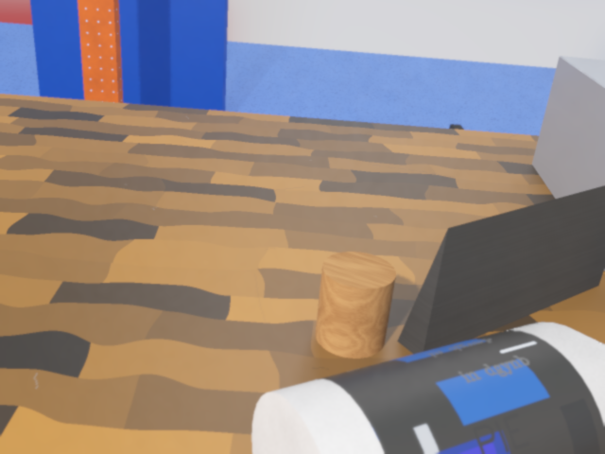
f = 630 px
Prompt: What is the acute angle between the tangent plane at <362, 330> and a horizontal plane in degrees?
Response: about 90 degrees

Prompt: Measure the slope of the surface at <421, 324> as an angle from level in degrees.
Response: about 90 degrees

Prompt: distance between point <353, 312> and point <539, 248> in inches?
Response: about 4 inches

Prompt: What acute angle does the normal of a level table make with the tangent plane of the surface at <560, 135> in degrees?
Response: about 0 degrees

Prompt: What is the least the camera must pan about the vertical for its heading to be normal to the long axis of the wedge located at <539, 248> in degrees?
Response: about 35 degrees

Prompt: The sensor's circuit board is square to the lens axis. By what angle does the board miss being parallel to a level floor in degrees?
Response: about 64 degrees

